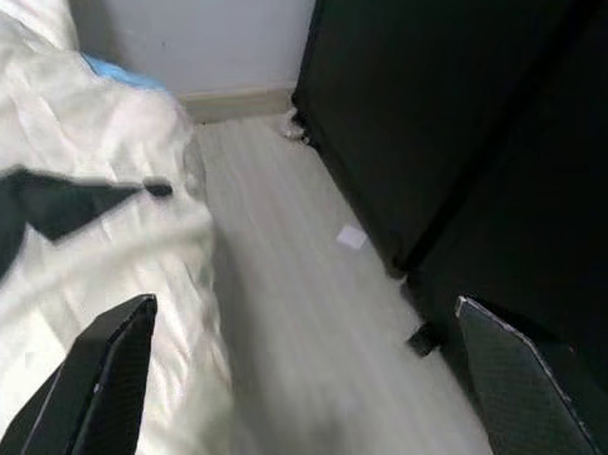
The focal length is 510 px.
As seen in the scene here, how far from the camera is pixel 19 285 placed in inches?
9.63

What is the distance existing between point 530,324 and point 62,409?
0.08m

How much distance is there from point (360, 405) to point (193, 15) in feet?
2.34

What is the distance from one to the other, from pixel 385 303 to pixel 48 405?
0.89m

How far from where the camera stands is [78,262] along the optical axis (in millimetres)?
263

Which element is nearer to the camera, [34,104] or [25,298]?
[25,298]

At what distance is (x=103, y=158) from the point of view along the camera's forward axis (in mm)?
327

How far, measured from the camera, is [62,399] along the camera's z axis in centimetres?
7.3

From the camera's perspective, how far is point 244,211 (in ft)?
3.37

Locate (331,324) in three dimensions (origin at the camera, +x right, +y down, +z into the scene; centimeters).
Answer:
(4.7, 16.9, 88.6)

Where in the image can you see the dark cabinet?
(494, 115)

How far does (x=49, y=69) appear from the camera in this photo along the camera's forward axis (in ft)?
1.24

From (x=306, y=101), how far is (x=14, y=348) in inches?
35.79

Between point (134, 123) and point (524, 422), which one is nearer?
point (524, 422)

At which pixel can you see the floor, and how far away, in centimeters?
[330, 366], 83.7 centimeters

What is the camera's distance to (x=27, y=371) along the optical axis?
22.2cm

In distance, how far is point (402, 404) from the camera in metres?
0.82

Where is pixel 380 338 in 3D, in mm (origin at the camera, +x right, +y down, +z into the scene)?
(131, 193, 886)

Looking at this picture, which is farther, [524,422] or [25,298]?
[25,298]
